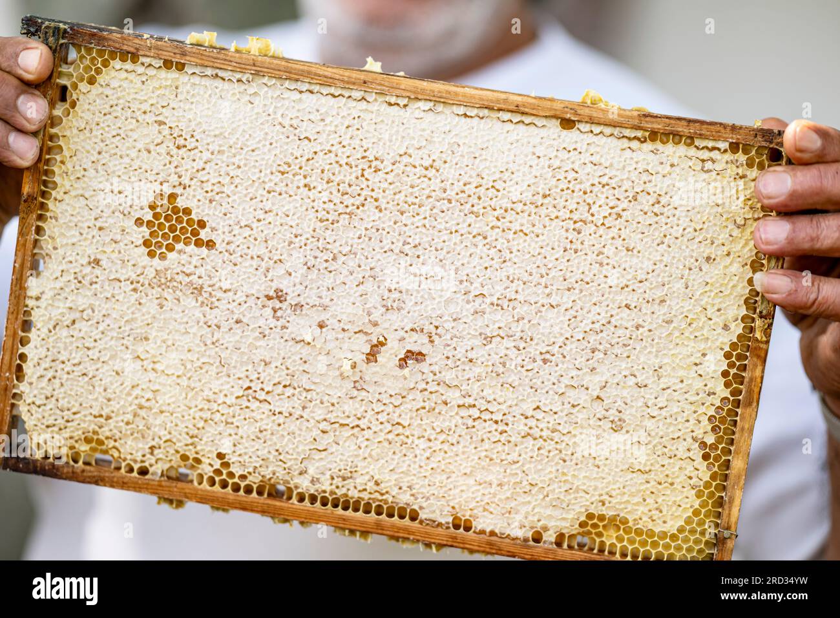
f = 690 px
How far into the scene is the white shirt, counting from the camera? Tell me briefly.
Estimated at 43.7 cm.
